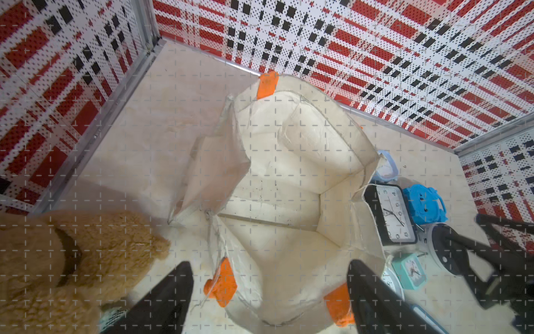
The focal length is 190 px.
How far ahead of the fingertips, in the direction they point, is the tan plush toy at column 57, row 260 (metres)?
About 0.07 m.
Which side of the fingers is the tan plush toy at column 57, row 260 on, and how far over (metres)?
Left 0.22 m.
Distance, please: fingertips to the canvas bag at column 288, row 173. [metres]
About 0.34 m.
